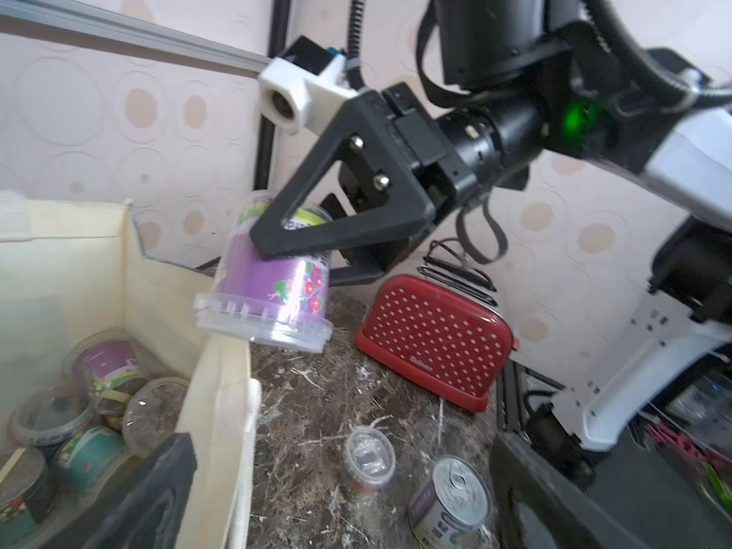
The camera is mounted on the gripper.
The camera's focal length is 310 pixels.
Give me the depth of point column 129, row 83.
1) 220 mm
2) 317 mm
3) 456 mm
3

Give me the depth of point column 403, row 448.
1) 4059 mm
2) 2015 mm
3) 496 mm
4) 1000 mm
3

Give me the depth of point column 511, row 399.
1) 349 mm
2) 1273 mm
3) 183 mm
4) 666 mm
4

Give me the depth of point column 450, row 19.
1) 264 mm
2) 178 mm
2

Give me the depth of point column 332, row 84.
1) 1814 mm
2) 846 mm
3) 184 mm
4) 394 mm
3

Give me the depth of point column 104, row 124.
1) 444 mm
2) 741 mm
1

